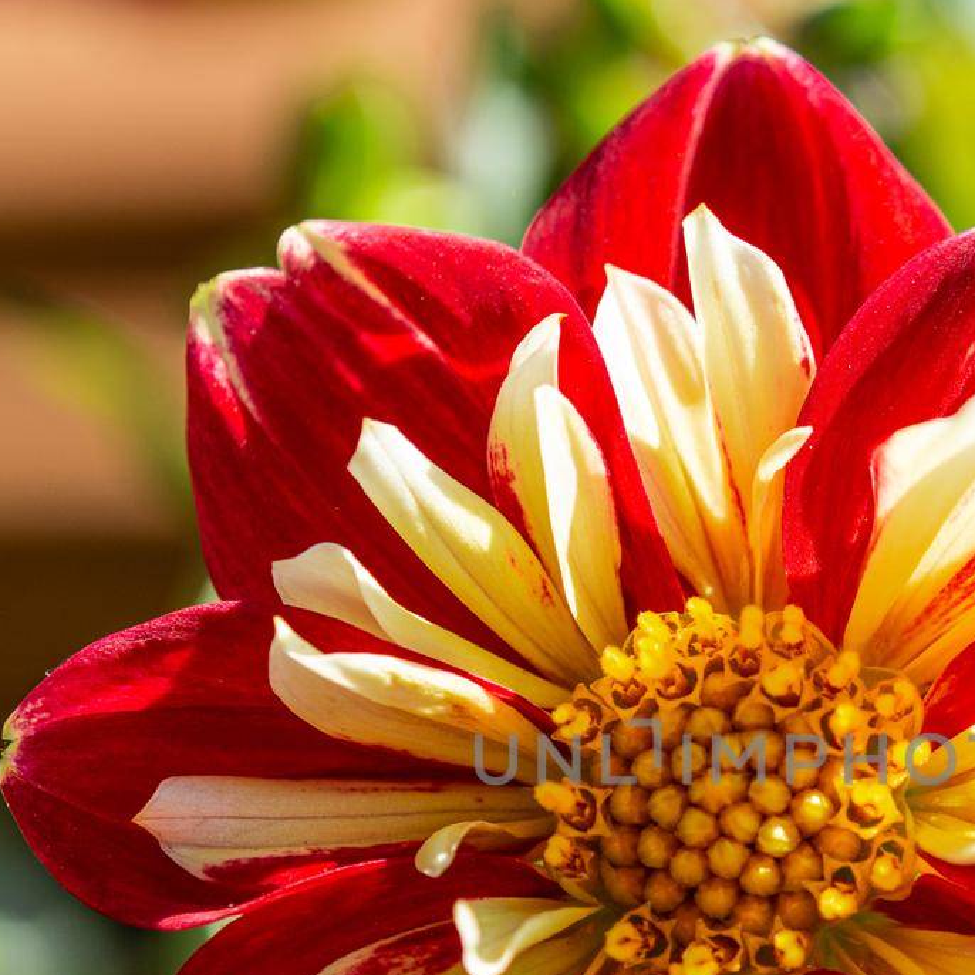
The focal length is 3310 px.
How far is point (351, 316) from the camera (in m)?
0.172
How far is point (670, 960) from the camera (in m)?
0.178
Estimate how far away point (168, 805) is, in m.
0.167
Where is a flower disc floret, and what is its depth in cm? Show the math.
Position in the image: (728, 795)
Endpoints: (633, 972), (819, 636)
Span in pixels = √((819 - 633)² + (972 - 636)²) = 384 px
True span ≈ 2.1 cm
Depth = focal length × true span / span in pixels = 3310 × 2.1 / 384 = 18.1 cm
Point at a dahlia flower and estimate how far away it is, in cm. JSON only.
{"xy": [753, 783], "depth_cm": 17.9}
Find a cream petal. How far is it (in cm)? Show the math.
Position in the image: (314, 816)
Endpoints: (137, 825), (533, 806)
Span in pixels = √((533 - 137)² + (825 - 806)²) = 396 px
True span ≈ 2.0 cm
Depth = focal length × true span / span in pixels = 3310 × 2.0 / 396 = 16.7 cm
